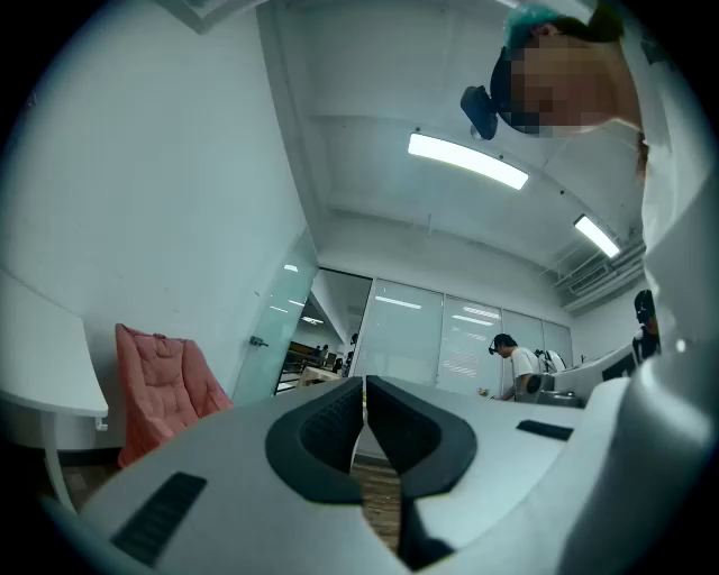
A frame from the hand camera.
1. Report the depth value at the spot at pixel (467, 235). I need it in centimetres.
244.4 cm.
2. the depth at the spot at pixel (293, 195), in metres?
1.563 m.
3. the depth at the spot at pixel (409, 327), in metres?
2.192 m.
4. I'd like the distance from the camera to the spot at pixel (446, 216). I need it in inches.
94.0 in.
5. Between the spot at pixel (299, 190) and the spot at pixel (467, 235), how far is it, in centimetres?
265.2 cm.
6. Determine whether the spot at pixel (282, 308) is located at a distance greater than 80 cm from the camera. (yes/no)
Yes.
